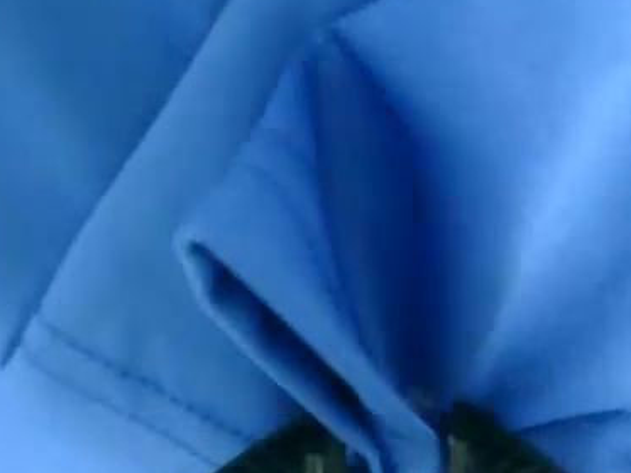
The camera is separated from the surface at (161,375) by 5.0 inches.
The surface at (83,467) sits 5.3 inches from the camera.
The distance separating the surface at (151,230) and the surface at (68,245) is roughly 0.5 inches.
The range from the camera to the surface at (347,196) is 4.5 inches.
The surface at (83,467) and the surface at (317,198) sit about 2.5 inches from each other.
